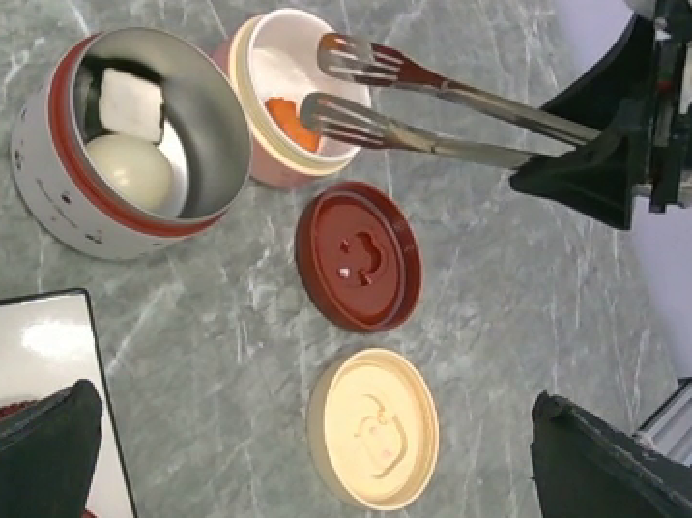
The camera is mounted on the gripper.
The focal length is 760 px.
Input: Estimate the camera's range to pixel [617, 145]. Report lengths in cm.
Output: around 40cm
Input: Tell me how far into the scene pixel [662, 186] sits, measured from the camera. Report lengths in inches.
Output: around 17in
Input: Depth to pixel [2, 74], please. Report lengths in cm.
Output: around 44cm
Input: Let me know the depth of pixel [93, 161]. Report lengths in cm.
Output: around 40cm
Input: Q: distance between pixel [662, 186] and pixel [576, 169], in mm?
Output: around 47mm
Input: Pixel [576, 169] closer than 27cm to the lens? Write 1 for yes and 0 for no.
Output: 0
